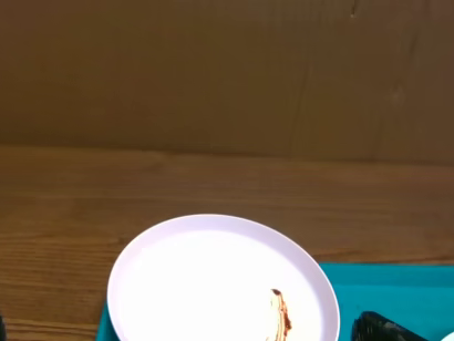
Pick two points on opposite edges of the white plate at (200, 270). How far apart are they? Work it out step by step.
Real span ≈ 18.1 cm
Edges: (109, 306), (337, 306)
Apparent span = 337 - 109 = 228 px
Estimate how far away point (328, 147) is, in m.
0.603
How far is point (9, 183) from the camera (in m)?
0.505
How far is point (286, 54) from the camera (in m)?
0.527
